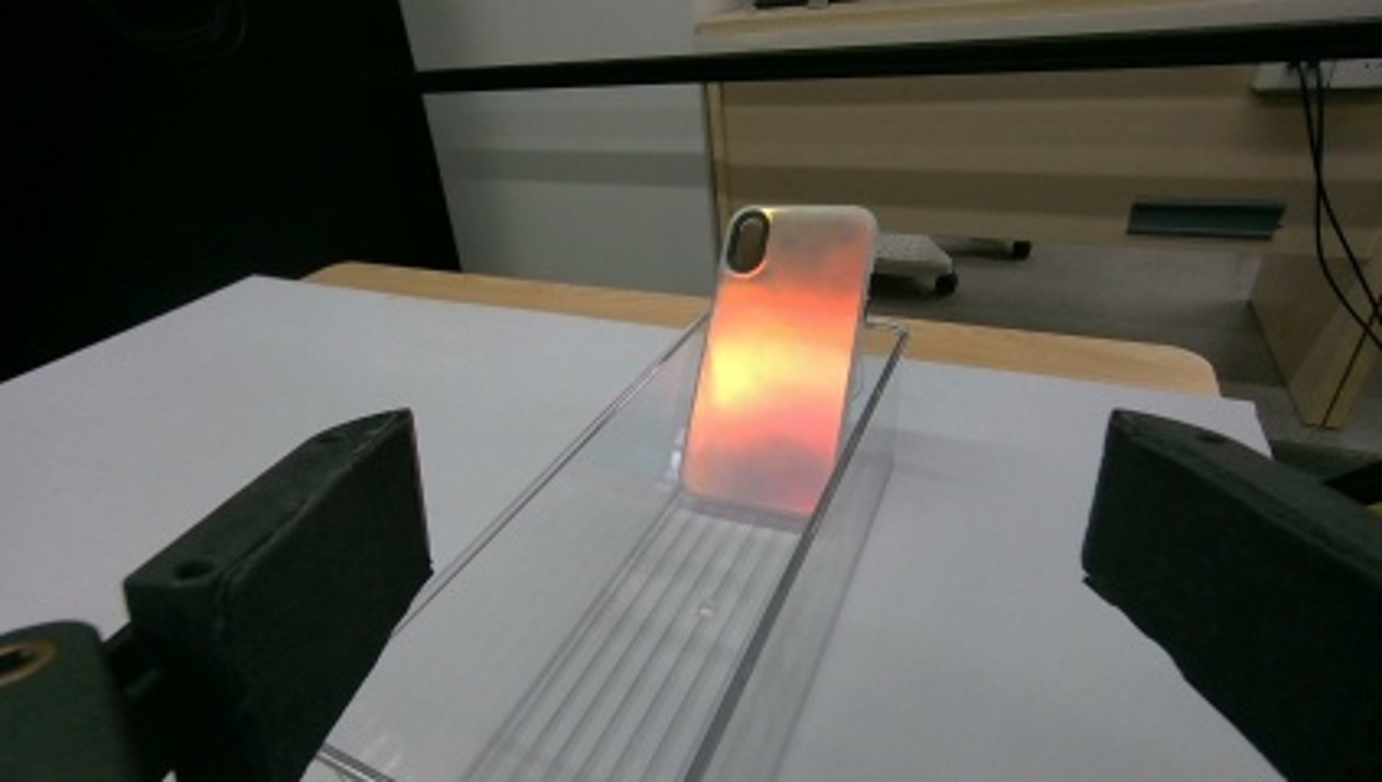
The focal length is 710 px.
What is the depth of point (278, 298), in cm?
63.3
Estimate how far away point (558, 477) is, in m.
0.254
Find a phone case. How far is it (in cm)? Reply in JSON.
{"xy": [770, 402], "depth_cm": 32.4}
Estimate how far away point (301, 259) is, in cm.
141.3
